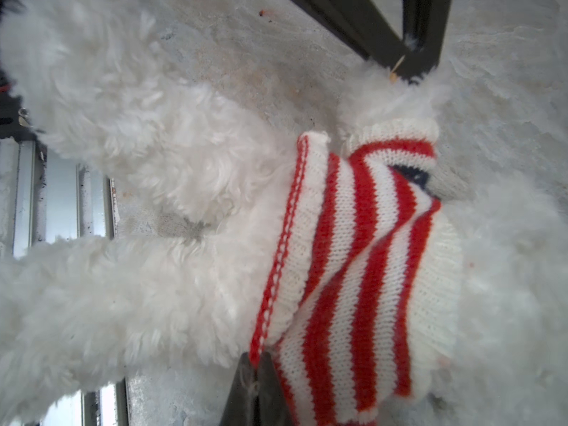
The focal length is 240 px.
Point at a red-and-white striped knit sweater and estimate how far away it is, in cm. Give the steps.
Position in the image: (355, 327)
Edges: (273, 264), (460, 281)
Size in pixels = sqrt((460 - 273)^2 + (281 - 264)^2) = 188 px
True size: about 7.6 cm
Depth = focal length * true size / size in pixels = 240 * 7.6 / 188 = 9.7 cm
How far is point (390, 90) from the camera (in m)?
0.123
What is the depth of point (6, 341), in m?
0.092
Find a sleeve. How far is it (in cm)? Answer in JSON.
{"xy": [400, 141], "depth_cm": 12.0}
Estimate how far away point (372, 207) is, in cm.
10.9
